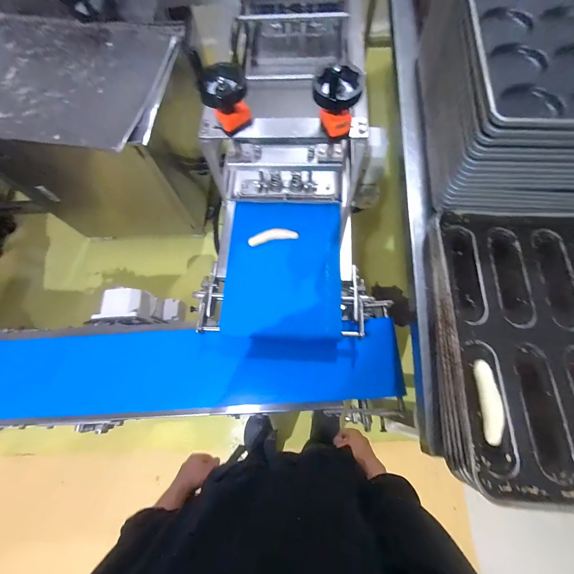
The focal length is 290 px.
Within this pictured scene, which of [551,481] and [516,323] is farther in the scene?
[516,323]

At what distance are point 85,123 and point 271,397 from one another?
3.847ft

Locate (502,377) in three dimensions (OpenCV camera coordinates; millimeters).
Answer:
(387, 164, 514)

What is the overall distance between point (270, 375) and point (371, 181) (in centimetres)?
86.0

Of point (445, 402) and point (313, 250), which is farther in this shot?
point (313, 250)

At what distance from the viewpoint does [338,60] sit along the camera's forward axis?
3.423ft

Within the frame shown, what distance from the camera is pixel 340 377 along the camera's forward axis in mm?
738

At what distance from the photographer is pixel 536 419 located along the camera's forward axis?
1.592ft

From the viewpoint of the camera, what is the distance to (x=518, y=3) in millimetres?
606

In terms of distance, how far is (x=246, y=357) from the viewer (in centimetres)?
75.1

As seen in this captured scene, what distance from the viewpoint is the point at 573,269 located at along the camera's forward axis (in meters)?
0.598

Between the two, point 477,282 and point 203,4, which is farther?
point 203,4

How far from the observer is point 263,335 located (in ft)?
2.471

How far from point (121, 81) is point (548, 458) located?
5.183ft

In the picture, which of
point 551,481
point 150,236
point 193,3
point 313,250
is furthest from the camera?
point 150,236

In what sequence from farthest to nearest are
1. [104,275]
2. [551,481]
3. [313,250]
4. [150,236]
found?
[150,236], [104,275], [313,250], [551,481]

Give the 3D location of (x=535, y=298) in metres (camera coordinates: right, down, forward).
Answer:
(0.500, 0.024, 0.575)

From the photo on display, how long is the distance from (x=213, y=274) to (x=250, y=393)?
1.092 ft

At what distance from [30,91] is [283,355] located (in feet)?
4.011

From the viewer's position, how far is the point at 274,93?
3.283 feet

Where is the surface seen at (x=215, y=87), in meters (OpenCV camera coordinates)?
(-0.137, -0.383, 0.549)

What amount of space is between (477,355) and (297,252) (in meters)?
0.462

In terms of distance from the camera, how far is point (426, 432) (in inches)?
21.77
